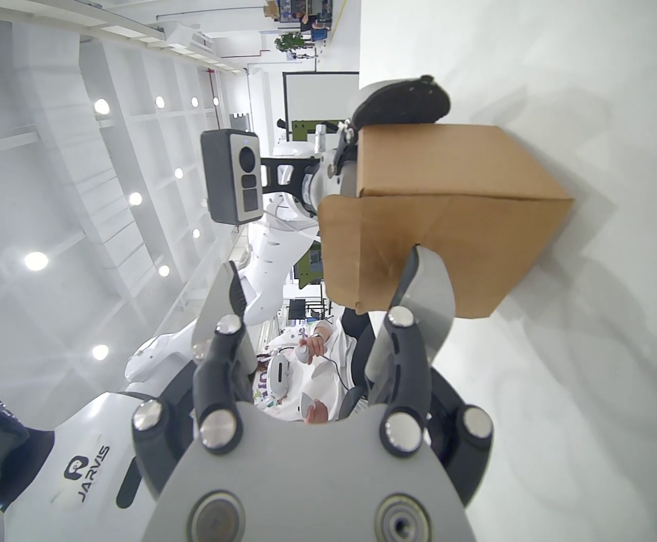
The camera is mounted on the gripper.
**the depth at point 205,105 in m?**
5.73

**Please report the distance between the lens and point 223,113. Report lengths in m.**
5.98

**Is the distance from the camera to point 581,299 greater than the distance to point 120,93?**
No.

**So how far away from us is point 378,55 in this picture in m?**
0.34

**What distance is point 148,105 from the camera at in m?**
4.25

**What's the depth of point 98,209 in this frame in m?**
3.73

